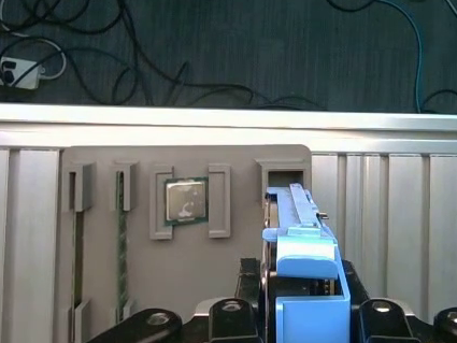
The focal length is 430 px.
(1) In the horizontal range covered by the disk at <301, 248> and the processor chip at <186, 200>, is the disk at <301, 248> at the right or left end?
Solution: right
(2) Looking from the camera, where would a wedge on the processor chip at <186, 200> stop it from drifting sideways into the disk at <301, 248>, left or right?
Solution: right
